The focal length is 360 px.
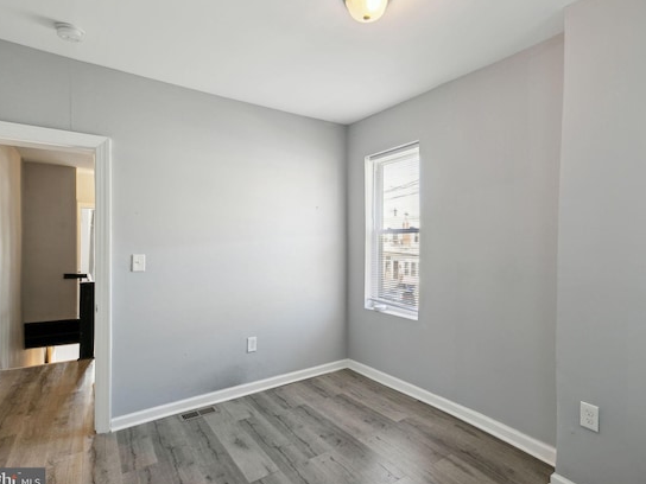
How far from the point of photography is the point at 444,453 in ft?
7.20

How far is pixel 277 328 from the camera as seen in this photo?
132 inches

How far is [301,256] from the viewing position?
3.50 meters

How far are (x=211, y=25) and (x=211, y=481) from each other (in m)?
2.53

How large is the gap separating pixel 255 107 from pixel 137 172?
1.14 m

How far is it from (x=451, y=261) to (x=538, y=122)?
3.58ft

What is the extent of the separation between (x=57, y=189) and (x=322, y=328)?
15.5ft

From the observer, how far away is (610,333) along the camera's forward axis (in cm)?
164

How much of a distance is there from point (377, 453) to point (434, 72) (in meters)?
2.58

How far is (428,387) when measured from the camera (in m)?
2.89

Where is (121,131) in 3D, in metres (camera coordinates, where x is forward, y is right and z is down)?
(2.65, -1.42, -0.79)

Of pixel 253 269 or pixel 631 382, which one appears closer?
pixel 631 382

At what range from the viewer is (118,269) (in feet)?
8.67

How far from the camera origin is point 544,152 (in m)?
2.09

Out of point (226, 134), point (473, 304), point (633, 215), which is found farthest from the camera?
point (226, 134)

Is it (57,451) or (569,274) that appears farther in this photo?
(57,451)

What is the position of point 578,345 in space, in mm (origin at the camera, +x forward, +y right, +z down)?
(1757, 1300, 527)

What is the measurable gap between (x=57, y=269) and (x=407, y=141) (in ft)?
18.1

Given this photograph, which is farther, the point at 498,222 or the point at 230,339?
the point at 230,339

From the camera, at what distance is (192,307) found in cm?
293

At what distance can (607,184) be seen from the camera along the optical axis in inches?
64.8

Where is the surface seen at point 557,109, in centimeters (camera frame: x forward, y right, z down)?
(201, 136, -77)

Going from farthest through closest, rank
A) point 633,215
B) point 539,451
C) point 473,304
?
1. point 473,304
2. point 539,451
3. point 633,215
